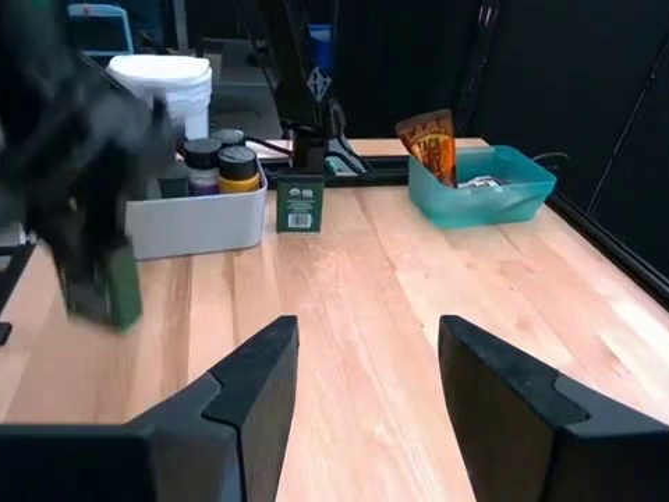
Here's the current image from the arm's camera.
point 257,336 distance to camera	9 centimeters
shallower of point 64,63 and point 293,67	Point 64,63
camera-to-point 489,161 distance	73 centimeters
depth to point 441,438	37 centimeters
more distant: point 225,274 or point 166,41	Point 166,41
